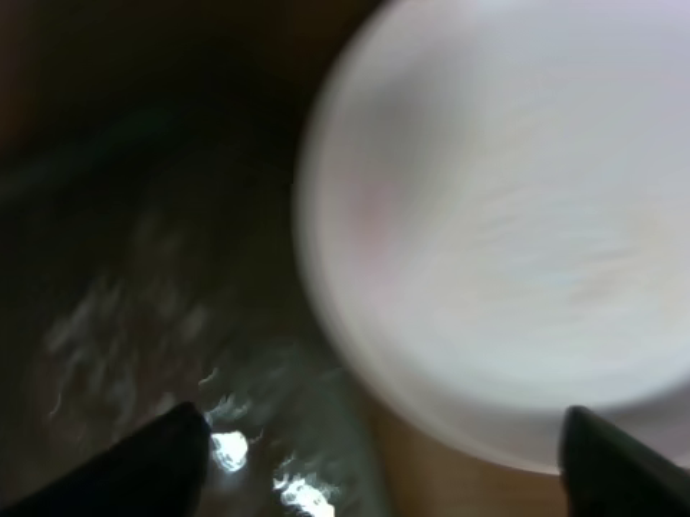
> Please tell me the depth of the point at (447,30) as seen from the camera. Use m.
It's roughly 0.164 m from the lens.
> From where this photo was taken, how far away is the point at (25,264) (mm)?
344 mm.
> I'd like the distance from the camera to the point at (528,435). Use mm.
Depth: 184 mm.
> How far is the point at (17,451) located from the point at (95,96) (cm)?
roughly 30.2 cm
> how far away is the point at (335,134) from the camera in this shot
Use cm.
It's roughly 18.7 cm from the lens.
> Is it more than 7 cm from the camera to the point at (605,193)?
yes
